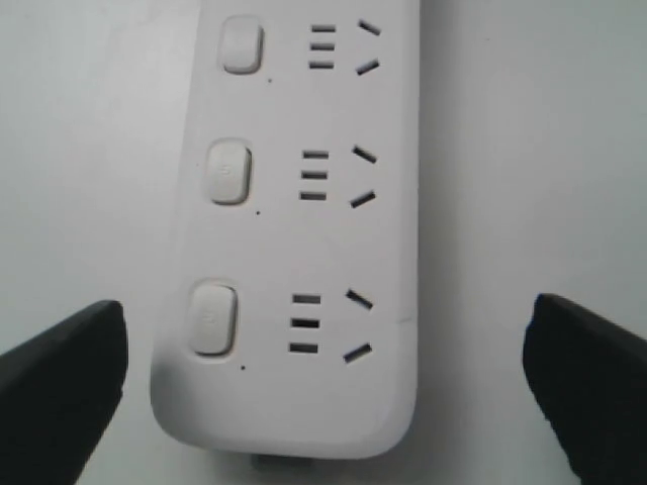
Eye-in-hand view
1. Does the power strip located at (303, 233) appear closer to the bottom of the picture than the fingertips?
no
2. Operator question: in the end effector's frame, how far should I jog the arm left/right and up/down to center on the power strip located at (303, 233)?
0.6 centimeters left / 2.5 centimeters up
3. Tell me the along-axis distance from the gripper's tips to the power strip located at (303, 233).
1.4 centimeters
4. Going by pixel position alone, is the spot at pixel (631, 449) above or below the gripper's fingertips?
below
